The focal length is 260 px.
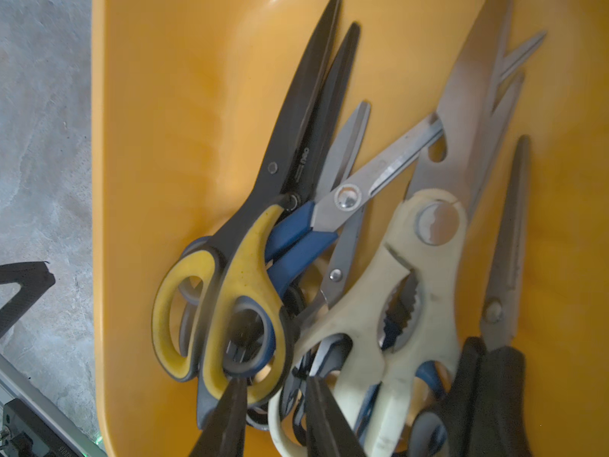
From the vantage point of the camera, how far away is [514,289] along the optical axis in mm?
96

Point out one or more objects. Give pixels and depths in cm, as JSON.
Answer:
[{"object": "heaped scissors", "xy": [249, 277], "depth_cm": 10.5}]

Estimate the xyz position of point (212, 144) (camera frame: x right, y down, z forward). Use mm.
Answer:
(-49, -41, 133)

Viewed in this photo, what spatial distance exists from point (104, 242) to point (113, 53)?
2.48 inches

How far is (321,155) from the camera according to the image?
120 mm

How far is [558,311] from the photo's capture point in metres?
0.09

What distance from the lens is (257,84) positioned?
13.0 cm

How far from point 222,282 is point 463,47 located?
12.2 centimetres

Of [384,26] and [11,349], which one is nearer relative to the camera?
[384,26]

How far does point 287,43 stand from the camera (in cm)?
12.5

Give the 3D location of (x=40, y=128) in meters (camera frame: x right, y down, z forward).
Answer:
(-0.217, -0.076, 0.190)

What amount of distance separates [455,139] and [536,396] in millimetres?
81

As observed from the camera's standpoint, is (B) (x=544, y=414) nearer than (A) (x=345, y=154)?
Yes

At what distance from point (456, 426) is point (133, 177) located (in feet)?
0.49

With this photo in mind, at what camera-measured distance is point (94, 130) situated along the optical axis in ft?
0.28

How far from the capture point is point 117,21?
8.2 centimetres

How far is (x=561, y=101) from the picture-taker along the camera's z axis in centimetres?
10.3
